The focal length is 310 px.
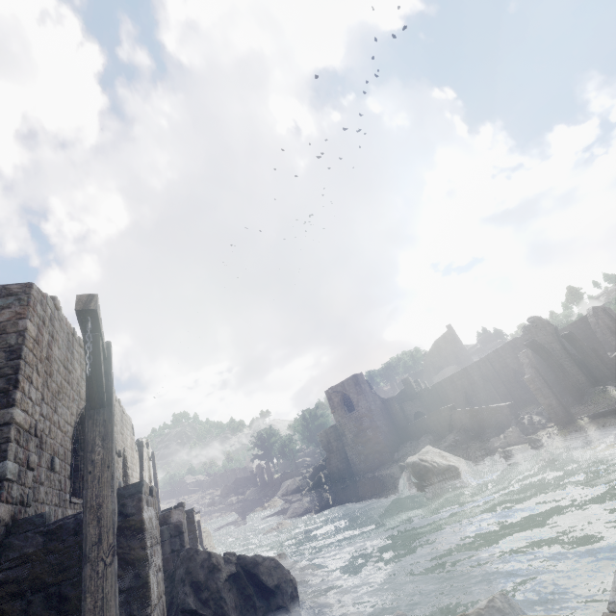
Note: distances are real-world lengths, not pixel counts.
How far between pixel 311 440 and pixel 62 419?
68027 millimetres

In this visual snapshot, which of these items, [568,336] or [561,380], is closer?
[561,380]

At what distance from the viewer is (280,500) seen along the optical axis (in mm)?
40156

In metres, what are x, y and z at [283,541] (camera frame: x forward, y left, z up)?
(25.94, 2.07, -19.66)

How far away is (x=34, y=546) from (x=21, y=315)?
4.94m

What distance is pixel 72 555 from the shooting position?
18.7 feet

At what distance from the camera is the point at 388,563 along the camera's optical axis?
14125 mm

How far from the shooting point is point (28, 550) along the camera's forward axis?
5.61 meters

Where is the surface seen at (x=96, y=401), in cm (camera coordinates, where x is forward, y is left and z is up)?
(374, 256, -114)

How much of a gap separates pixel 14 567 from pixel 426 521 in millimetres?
20862

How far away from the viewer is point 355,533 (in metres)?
22.0

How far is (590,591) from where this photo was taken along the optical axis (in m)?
7.78

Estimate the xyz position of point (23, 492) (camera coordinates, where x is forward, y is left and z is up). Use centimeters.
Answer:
(645, 596, -386)

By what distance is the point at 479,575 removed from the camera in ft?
34.5

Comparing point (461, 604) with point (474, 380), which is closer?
point (461, 604)

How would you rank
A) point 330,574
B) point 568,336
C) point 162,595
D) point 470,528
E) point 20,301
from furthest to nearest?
1. point 568,336
2. point 470,528
3. point 330,574
4. point 20,301
5. point 162,595

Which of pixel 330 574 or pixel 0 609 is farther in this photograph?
pixel 330 574

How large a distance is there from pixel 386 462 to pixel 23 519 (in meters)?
37.3

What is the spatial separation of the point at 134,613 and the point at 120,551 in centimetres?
100

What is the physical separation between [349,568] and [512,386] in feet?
101

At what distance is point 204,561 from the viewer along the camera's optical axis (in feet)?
31.0

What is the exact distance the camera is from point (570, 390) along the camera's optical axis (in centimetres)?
2497

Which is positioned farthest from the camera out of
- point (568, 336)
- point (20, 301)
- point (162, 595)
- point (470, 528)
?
point (568, 336)
